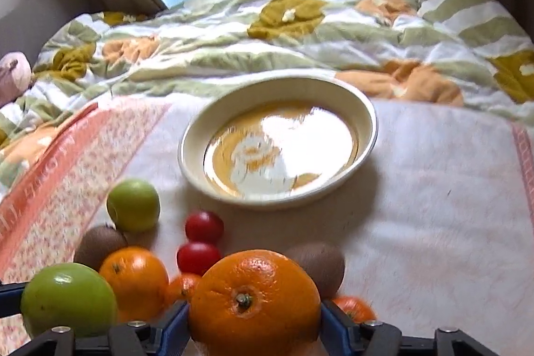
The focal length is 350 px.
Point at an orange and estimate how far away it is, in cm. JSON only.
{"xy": [253, 322], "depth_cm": 11.7}
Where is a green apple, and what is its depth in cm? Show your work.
Position in the image: (134, 198)
Edge pixels: (133, 178), (133, 232)
Size in the image = 232 − 178 = 54 px
Real size ≈ 5.1 cm
Distance = focal length × real size / size in the image = 350 × 5.1 / 54 = 33.1 cm
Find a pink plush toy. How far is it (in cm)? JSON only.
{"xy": [10, 76], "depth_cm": 92.9}
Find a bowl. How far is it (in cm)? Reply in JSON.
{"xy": [336, 97], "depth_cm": 36.1}
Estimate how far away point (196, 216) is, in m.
0.298
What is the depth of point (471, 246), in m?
0.243
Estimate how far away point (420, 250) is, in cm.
25.5
